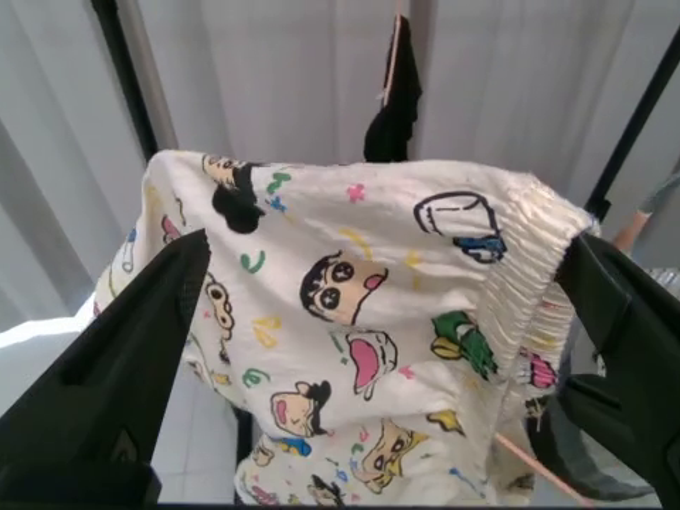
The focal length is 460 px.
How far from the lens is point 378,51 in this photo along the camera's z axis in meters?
1.01

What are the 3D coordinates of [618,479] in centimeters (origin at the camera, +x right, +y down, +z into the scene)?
(55.0, 44.4, 88.7)

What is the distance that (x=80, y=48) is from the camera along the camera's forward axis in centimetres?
96.8

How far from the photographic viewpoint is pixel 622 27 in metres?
1.00

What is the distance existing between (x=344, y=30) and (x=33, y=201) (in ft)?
3.20

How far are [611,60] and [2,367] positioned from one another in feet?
6.01

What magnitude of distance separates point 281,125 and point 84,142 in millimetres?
493

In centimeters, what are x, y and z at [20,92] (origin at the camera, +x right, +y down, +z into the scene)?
(-71.2, -36.2, 103.1)

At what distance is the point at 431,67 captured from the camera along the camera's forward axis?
1.05 metres

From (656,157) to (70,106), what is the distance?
156.5 cm

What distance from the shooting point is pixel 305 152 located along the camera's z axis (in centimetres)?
122.3

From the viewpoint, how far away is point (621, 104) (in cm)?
116.0

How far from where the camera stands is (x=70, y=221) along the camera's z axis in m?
1.36

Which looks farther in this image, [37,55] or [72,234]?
[72,234]

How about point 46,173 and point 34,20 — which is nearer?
point 34,20

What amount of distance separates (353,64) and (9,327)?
4.301ft

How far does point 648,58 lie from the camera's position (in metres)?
1.07

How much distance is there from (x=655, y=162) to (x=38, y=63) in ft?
5.27

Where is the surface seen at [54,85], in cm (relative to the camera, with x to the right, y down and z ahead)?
(-62.7, -37.3, 101.7)

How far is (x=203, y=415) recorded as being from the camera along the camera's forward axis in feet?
4.21
